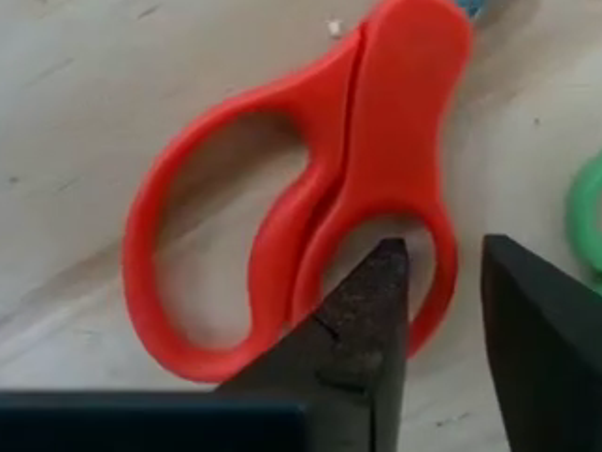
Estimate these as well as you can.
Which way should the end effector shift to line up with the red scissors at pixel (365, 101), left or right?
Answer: The answer is left.
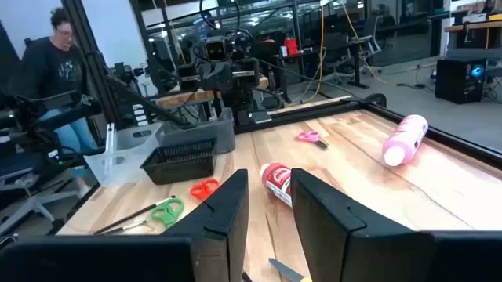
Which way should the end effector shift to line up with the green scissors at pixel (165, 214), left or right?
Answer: The answer is left.
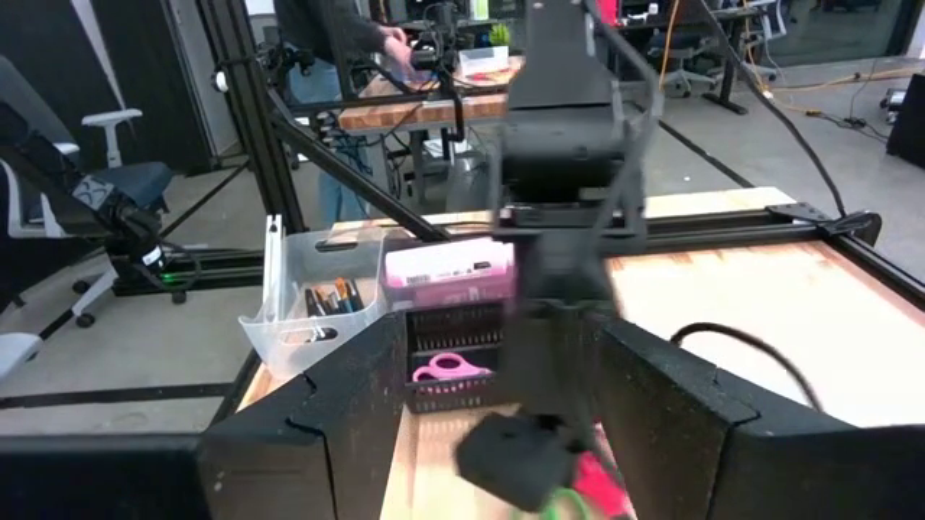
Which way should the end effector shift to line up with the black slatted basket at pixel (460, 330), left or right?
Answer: The answer is left.
